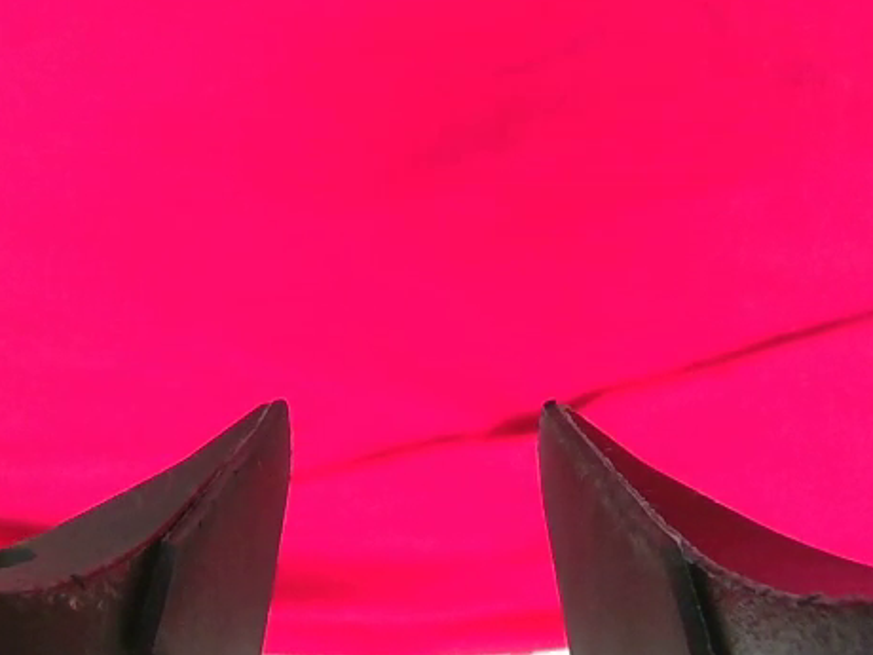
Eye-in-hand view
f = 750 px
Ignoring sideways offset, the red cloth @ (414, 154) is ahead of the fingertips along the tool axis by 68 mm.
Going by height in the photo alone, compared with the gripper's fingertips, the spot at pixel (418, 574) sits lower.
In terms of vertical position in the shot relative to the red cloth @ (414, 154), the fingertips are further down.
